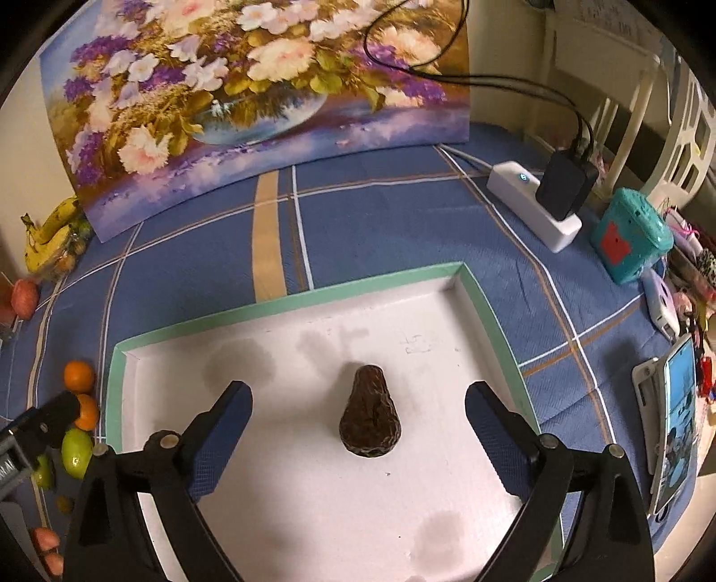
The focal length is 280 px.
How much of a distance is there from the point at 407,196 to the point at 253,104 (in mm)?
212

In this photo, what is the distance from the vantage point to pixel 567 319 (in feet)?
0.603

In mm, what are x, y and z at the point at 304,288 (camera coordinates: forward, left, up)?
(210, 41, 15)

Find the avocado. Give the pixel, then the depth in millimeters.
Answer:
[369, 418], 134 millimeters

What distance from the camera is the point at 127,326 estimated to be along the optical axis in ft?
0.673

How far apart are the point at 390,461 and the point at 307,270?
0.504ft

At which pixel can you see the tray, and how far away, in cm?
(287,304), 18.1 cm

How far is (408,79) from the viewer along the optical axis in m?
0.247

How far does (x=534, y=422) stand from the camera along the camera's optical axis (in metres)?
0.126

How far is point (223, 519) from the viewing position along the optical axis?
0.126 metres

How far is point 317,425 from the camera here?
0.162m

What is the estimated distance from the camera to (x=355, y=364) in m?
0.181

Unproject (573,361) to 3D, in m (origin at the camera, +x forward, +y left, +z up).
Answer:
(0.167, -0.174, -0.043)

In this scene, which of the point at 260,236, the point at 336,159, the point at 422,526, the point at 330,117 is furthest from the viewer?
the point at 336,159

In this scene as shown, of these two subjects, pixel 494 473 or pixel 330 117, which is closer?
pixel 494 473

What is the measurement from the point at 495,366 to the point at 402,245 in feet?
0.403

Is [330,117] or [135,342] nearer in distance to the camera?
[135,342]

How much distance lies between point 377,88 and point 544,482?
1.225 ft

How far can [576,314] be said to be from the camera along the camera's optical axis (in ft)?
0.606
